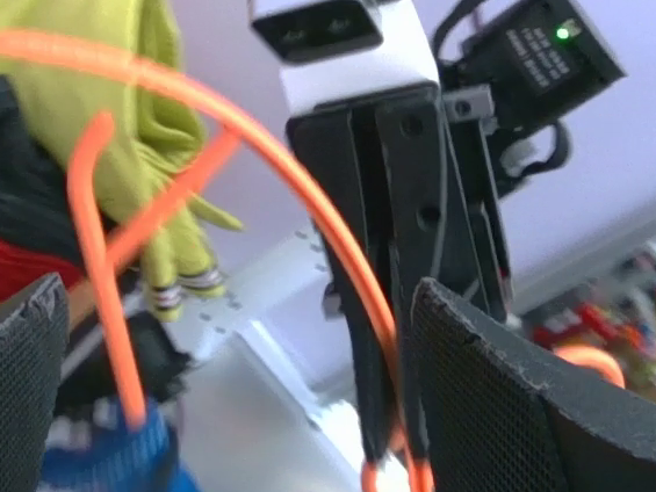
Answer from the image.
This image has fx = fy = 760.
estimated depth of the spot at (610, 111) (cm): 82.2
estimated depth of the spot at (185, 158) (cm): 67.7
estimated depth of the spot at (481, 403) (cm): 10.4
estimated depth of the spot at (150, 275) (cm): 53.8
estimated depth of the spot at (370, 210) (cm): 28.1
